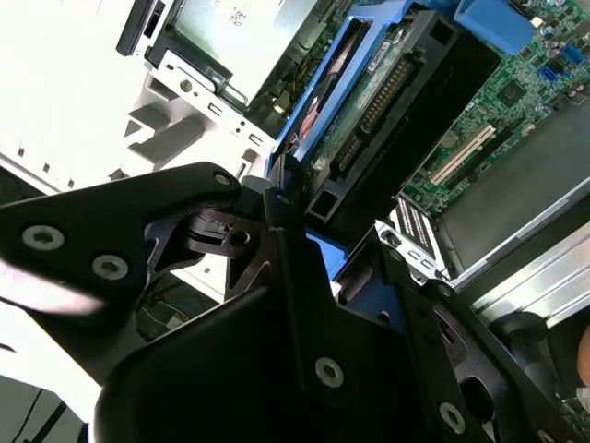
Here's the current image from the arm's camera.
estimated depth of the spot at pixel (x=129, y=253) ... 7.3 cm
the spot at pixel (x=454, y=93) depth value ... 11.1 cm
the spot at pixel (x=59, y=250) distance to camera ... 6.6 cm
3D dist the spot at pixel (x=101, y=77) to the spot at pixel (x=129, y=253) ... 46.6 cm
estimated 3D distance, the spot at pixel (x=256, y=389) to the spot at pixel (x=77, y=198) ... 5.5 cm
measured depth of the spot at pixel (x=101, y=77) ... 44.9 cm
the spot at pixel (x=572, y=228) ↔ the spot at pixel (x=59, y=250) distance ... 33.4 cm
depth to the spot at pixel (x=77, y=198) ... 7.8 cm
